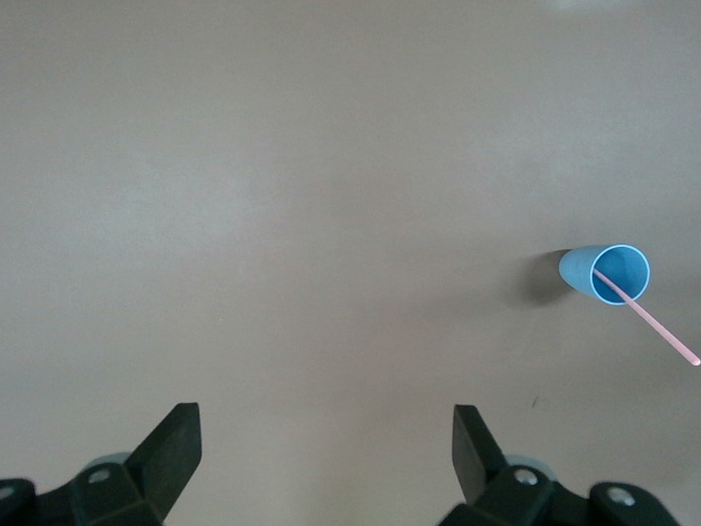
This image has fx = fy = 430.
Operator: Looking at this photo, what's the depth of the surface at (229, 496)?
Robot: approximately 65.6 cm
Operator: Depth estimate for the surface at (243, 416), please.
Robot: approximately 64.5 cm
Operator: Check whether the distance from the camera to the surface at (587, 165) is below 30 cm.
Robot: no
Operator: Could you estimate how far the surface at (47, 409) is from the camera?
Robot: approximately 63.6 cm
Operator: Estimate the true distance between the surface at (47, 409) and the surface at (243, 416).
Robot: approximately 29.1 cm
